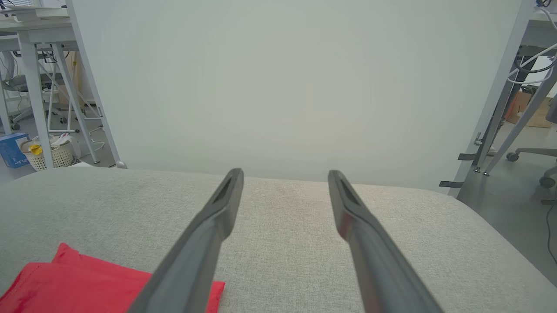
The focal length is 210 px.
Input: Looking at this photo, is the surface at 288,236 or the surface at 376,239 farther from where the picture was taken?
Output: The surface at 288,236, it's more distant.
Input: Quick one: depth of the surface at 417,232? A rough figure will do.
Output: It's about 13 inches away.
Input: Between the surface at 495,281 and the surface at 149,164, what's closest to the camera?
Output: The surface at 495,281 sits closer.
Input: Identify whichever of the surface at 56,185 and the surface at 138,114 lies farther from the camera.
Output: the surface at 138,114
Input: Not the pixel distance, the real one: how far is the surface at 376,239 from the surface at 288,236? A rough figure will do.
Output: Straight line: 10 inches.
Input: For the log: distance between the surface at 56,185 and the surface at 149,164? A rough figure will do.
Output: Looks like 13 inches.
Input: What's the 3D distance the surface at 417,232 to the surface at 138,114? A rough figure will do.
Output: ~31 inches
